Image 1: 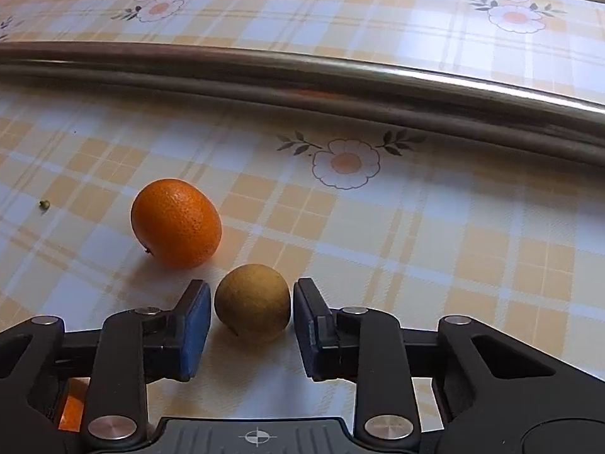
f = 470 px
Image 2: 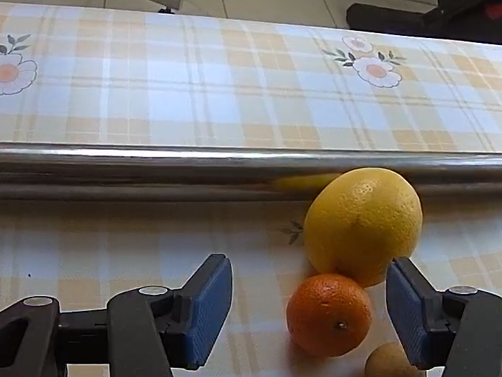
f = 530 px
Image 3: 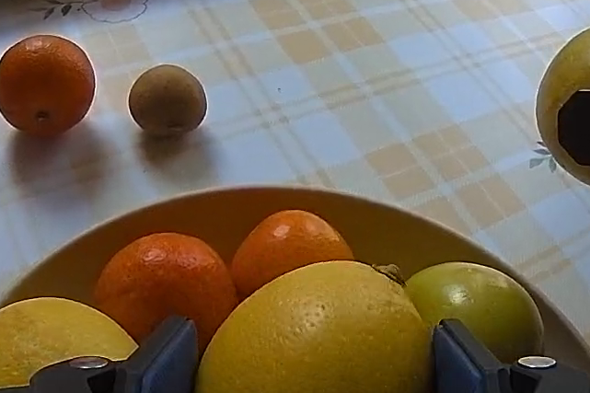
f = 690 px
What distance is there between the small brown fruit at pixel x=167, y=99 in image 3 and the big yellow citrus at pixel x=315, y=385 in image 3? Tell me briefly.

I'd say 151mm.

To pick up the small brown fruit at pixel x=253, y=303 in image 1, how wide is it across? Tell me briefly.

Around 28mm across.

